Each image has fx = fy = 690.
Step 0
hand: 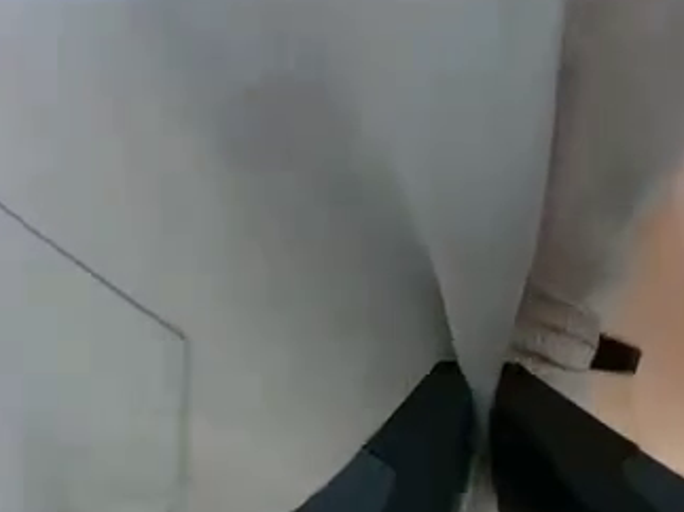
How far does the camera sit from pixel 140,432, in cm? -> 16.7 cm.
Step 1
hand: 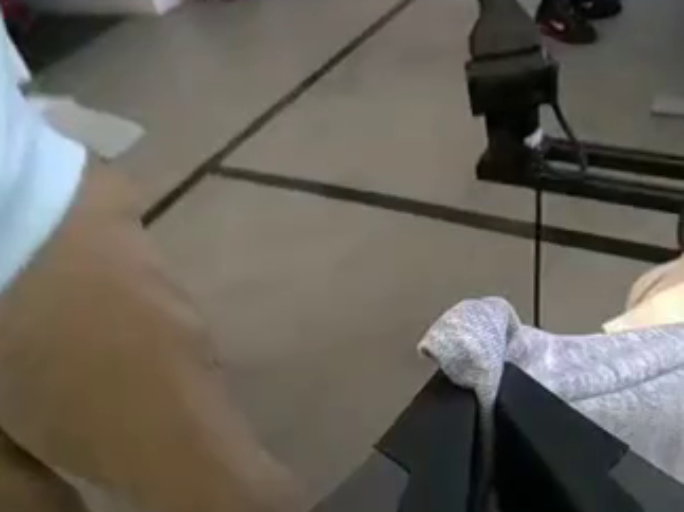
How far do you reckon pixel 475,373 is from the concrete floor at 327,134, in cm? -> 267.5 cm.
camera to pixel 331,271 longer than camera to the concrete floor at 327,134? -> Nope.
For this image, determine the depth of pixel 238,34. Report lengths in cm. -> 380.9 cm.
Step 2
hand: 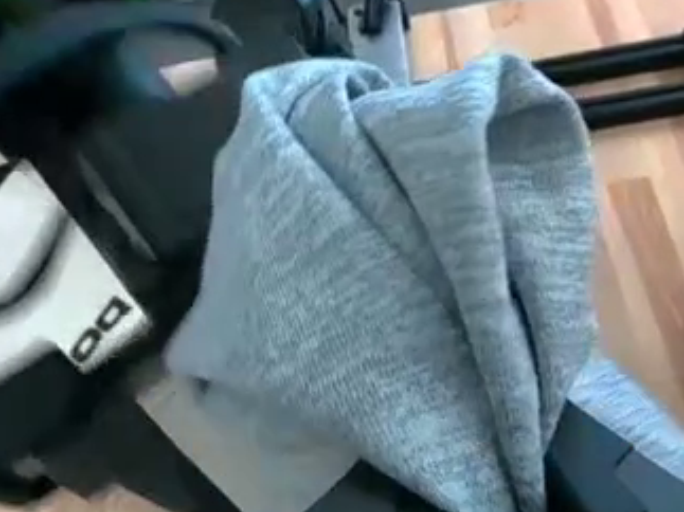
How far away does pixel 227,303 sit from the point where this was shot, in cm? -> 9.8 cm.
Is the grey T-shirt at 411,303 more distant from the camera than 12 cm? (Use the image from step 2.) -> Nope.
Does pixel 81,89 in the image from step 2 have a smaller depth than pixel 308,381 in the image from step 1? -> Yep.
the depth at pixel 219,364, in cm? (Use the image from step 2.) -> 9.9 cm.
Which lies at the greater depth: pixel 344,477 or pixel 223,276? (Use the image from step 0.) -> Pixel 223,276.
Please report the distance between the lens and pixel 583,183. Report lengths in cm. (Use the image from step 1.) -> 68.8 cm.
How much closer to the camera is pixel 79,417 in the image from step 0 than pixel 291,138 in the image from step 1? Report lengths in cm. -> 260.8 cm.
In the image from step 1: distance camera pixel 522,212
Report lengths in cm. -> 205.3 cm.
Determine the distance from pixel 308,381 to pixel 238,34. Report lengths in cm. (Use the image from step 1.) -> 260.6 cm.
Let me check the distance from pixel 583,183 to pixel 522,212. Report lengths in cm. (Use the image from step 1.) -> 139.8 cm.
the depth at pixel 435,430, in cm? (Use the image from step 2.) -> 7.8 cm.
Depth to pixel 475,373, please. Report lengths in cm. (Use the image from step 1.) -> 9.2 cm.
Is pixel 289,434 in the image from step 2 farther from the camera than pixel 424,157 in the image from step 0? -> Nope.
